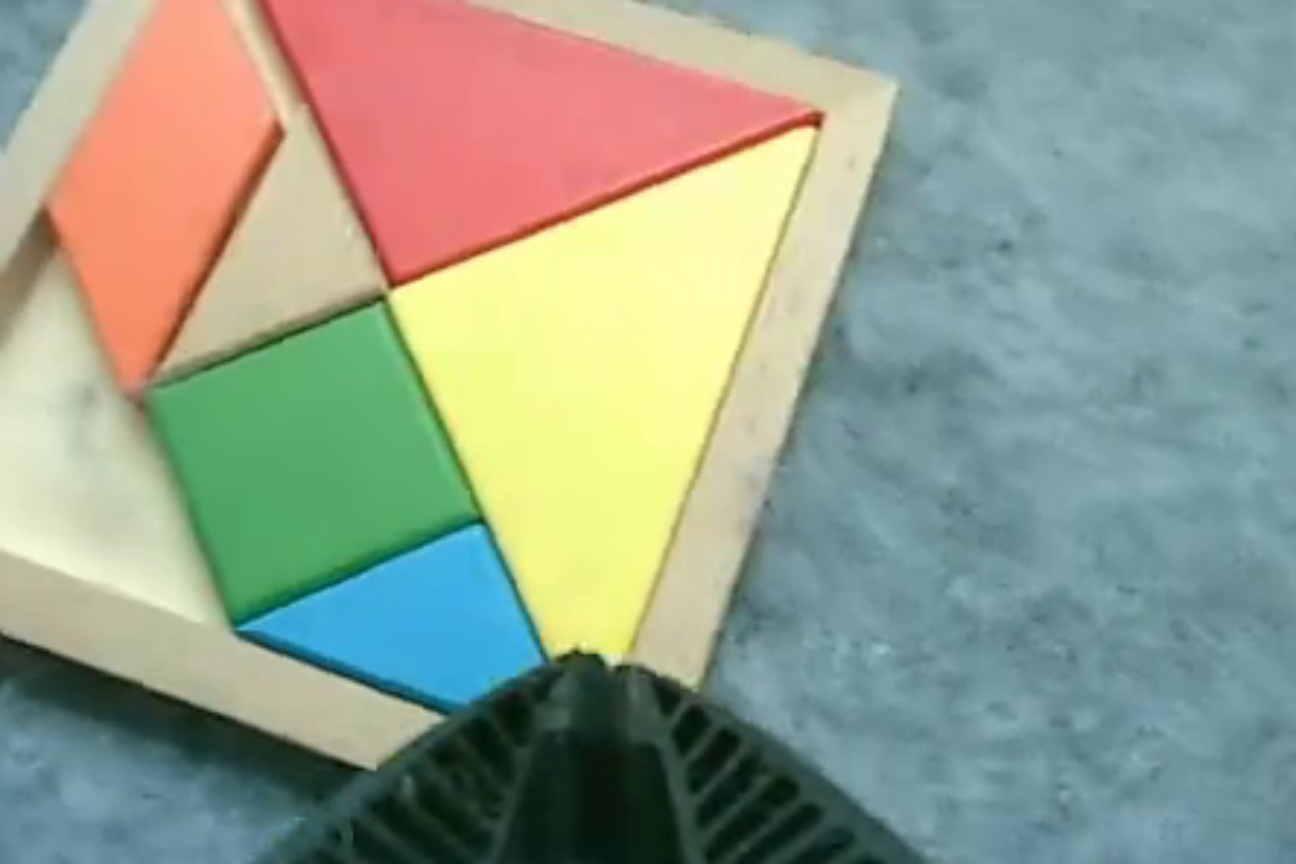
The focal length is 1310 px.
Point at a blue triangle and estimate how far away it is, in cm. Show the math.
Position in the image: (427, 626)
Opposite edges: (362, 574), (418, 702)
Size in the image = √((418 - 362)² + (702 - 574)²) = 140 px
Actual size ≈ 1.8 cm
Depth = focal length · actual size / size in the image = 1310 · 1.8 / 140 = 16.8 cm
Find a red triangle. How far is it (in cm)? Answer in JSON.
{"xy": [477, 124], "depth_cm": 19.3}
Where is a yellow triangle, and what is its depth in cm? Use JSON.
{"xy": [576, 348], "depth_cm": 18.1}
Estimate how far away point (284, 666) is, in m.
0.17
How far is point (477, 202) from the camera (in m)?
0.19
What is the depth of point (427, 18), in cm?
20.0
